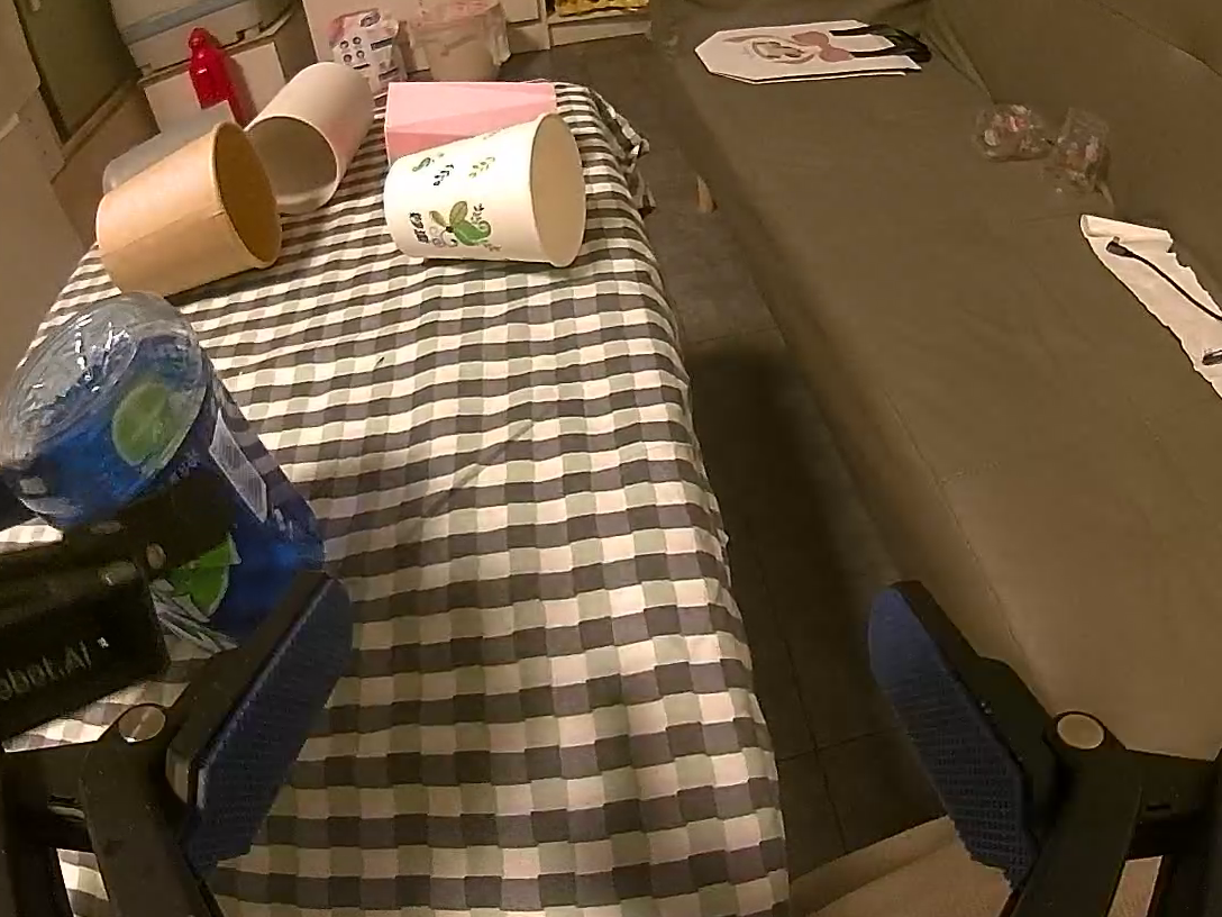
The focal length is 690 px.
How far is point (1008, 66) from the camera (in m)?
0.84
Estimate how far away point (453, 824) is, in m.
0.16
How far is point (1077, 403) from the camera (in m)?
0.50
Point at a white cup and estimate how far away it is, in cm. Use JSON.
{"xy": [503, 193], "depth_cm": 28.2}
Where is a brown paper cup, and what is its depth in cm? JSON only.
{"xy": [198, 219], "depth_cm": 29.9}
